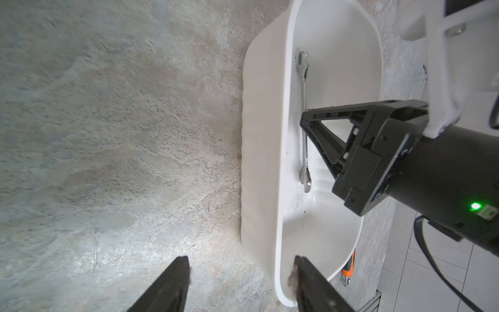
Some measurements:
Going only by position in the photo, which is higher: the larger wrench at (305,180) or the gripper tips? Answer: the larger wrench at (305,180)
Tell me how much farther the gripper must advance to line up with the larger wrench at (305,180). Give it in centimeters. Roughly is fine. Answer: 13 centimeters
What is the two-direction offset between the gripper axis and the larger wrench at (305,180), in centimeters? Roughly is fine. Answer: right by 8 centimeters; down by 3 centimeters
